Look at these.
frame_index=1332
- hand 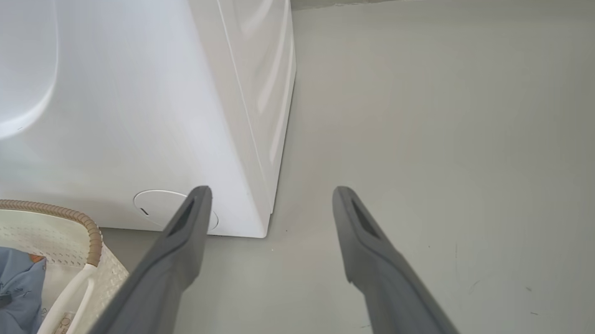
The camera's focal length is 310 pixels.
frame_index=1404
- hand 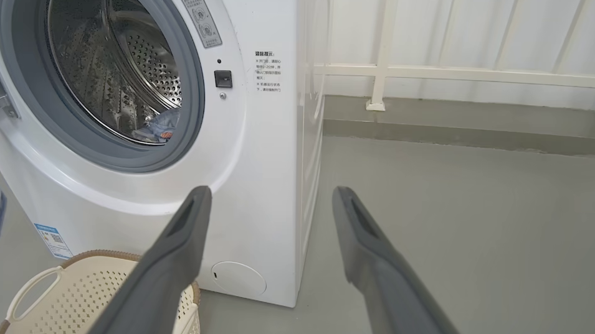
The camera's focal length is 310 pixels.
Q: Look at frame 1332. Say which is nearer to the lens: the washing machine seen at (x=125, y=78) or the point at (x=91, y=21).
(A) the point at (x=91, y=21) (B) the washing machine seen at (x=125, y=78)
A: A
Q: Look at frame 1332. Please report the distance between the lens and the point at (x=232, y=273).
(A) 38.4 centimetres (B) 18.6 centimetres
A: A
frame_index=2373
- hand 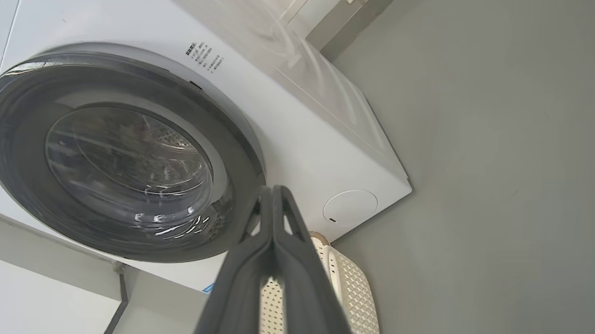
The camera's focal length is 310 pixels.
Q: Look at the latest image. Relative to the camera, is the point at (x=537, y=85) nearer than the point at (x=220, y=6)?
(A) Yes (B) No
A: B
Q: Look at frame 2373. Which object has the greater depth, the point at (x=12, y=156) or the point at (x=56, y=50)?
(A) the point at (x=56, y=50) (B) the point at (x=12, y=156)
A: B
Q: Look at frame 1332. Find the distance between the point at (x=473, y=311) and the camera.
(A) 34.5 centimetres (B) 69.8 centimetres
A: A
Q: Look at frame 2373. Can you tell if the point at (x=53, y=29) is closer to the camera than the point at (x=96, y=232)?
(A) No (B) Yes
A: B
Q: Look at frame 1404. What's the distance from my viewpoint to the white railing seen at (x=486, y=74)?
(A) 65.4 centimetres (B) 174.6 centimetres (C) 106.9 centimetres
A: C
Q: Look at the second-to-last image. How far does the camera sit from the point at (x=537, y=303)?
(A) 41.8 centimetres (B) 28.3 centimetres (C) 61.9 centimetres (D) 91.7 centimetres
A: C
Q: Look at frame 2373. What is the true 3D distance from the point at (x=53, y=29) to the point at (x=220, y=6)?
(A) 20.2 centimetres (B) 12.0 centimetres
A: A
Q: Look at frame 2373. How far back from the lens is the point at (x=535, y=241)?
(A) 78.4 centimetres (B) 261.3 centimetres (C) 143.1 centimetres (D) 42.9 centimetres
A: D
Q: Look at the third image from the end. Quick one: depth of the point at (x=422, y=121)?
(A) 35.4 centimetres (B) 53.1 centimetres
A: B
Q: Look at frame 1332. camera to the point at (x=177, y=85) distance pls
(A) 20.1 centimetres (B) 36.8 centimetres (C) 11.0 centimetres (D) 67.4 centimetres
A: A
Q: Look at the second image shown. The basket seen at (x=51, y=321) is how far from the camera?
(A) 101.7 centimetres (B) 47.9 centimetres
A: B
